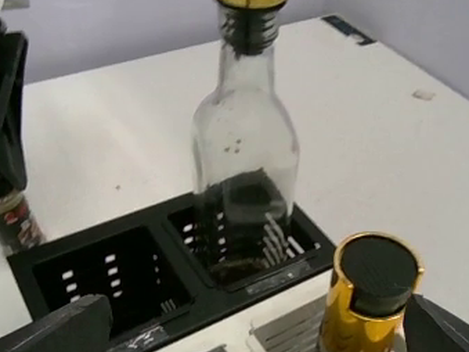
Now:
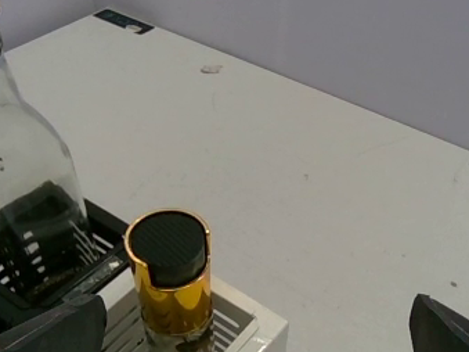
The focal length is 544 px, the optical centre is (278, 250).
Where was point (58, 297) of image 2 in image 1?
[243, 285]
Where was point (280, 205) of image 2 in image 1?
[463, 252]
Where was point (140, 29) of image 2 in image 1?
[362, 41]
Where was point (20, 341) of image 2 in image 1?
on the gripper
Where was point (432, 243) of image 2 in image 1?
out of view
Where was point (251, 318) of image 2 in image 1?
out of view
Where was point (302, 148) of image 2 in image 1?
out of view
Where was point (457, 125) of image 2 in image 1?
out of view
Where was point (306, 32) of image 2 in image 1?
out of view
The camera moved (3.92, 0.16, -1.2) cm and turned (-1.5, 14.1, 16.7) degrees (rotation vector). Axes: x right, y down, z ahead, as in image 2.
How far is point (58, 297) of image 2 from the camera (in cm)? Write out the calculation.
In image 1: (243, 285)
Lens distortion: small
With the camera's turn undone = (243, 285) rotated by (1.5, -14.1, -16.7) degrees = (116, 301)
Shift in x = 116 − 58 = 58 px
Pixels from centre = 116 − 278 = -162 px
Depth = (focal length × move right − pixels from centre × move ahead) / shift = (544 × 3.92 − (-162) × (-1.2)) / 58 = (2132.48 − 194.4) / 58 = 1938.08 / 58 = 33.4 cm
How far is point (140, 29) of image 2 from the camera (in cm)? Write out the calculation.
In image 1: (362, 41)
Lens distortion: small
With the camera's turn undone = (362, 41) rotated by (1.5, -14.1, -16.7) degrees = (163, 27)
Shift in x = 163 − 140 = 23 px
Pixels from centre = 163 − 278 = -115 px
Depth = (focal length × move right − pixels from centre × move ahead) / shift = (544 × 3.92 − (-115) × (-1.2)) / 23 = (2132.48 − 138) / 23 = 1994.48 / 23 = 86.7 cm
